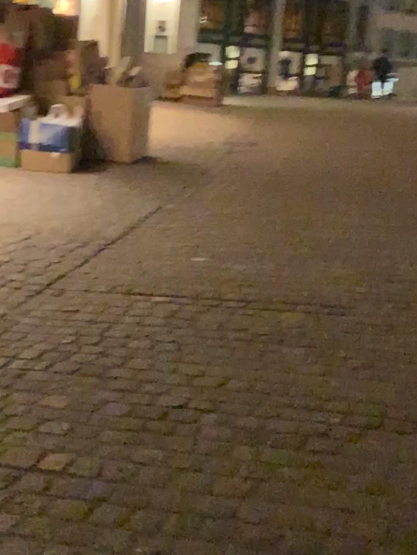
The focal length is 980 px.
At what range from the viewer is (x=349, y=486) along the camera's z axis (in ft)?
8.73

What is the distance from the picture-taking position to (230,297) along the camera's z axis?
4.31m

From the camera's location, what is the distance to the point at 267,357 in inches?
142

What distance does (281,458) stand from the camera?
9.27 feet

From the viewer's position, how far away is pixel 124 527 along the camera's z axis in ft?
8.07

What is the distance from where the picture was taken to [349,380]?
133 inches

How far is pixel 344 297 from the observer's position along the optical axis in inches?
170

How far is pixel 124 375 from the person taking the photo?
3443 mm
